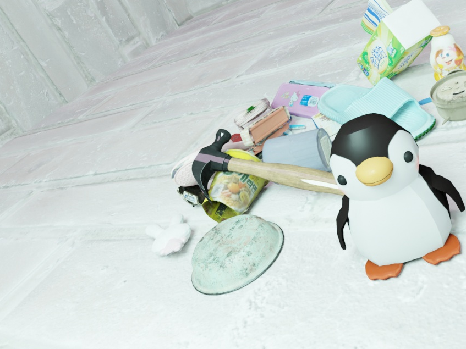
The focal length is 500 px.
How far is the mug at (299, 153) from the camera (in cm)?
90.7
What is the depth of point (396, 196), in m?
0.545
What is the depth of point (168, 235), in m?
0.862
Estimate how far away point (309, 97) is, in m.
1.137
